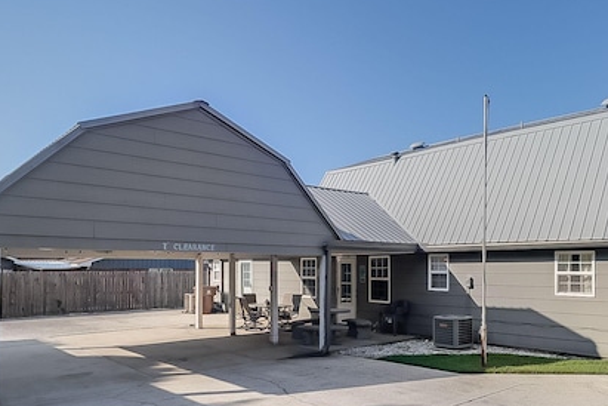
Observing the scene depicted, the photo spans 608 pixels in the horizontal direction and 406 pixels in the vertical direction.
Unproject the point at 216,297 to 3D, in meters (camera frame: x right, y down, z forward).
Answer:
(-4.04, 4.47, 23.49)

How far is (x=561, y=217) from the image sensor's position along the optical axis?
10.9m

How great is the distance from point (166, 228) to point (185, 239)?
39 centimetres

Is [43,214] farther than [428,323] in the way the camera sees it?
No

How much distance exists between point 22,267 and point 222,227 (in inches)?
884

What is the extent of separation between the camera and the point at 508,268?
38.4 feet

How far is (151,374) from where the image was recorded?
9815mm

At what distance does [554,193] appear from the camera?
37.8 ft

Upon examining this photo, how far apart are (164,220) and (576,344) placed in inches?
360

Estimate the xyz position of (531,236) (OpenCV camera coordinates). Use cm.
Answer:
(543, 78, 1111)

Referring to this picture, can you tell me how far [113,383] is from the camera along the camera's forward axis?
9083mm

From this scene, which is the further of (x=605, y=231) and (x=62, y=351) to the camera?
(x=62, y=351)

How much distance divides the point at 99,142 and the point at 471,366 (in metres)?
7.88

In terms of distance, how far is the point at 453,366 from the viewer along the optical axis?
9.40m

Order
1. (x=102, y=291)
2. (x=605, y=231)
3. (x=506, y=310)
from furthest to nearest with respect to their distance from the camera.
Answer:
(x=102, y=291) → (x=506, y=310) → (x=605, y=231)

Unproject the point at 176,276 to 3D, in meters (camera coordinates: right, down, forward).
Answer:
(-6.38, 3.79, 25.76)

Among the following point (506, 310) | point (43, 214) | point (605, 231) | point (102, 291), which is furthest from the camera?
point (102, 291)

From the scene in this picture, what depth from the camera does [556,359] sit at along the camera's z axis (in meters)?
9.93

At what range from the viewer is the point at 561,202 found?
11.2 metres

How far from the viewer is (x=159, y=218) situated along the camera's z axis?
9040mm

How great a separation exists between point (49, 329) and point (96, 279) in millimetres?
6366

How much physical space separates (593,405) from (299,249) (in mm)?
6478
